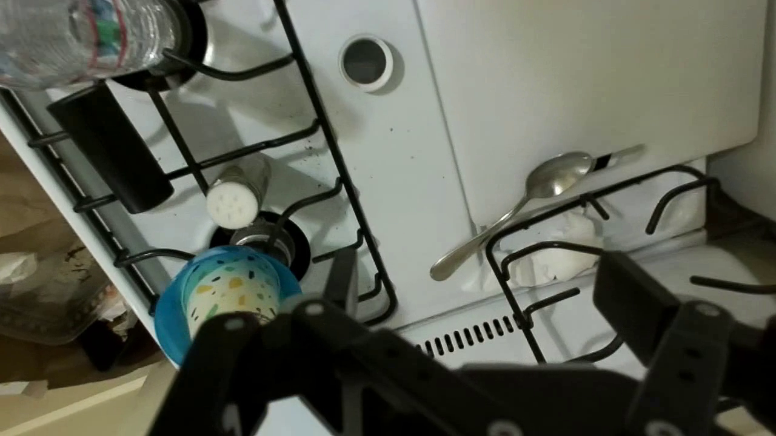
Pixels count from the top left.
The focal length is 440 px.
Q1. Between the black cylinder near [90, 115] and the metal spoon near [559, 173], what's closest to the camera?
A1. black cylinder

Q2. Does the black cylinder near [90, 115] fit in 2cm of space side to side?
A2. no

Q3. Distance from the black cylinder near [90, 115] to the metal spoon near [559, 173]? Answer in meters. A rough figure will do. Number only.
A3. 0.37

